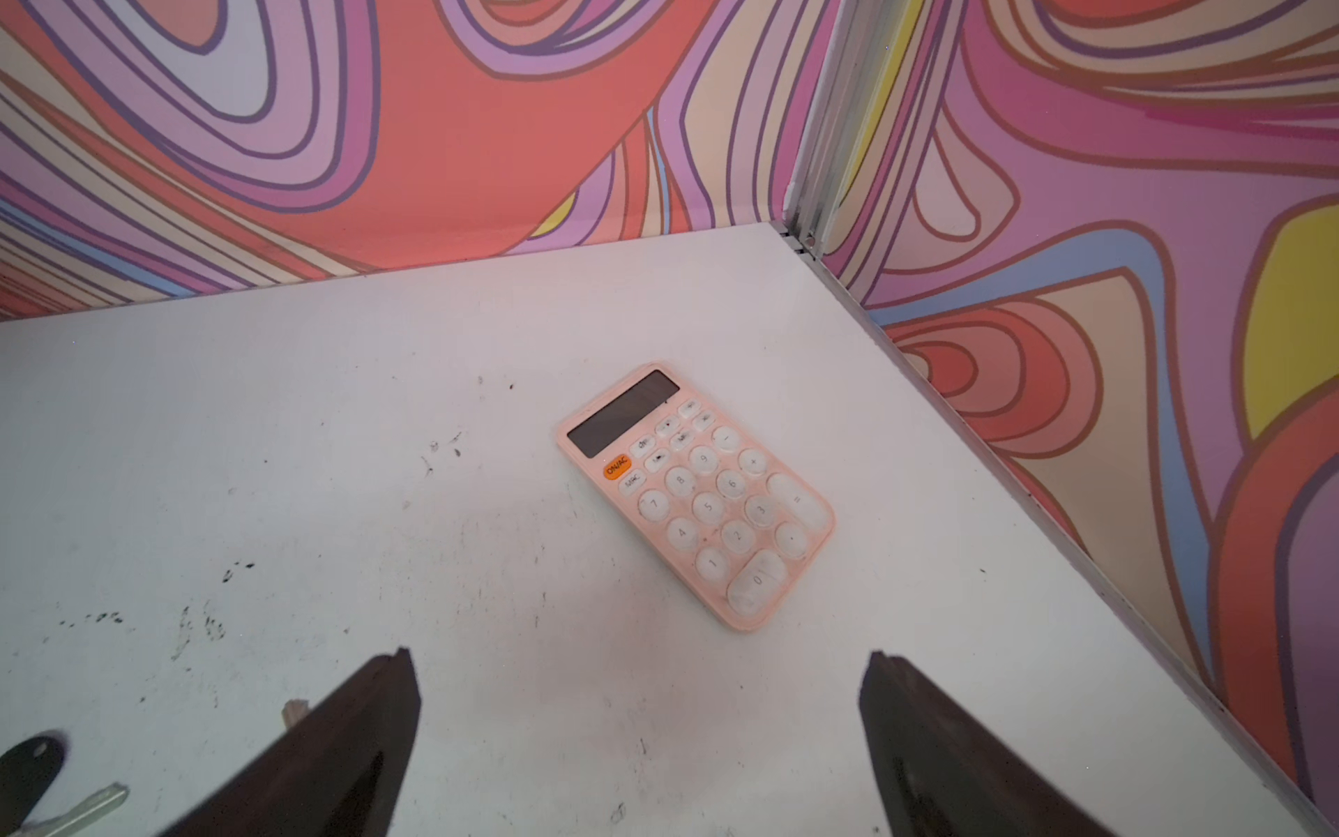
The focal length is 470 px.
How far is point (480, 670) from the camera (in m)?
0.204
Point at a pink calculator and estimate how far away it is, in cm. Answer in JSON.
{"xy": [727, 513], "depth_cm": 24.9}
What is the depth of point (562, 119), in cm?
37.6
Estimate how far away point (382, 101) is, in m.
0.333
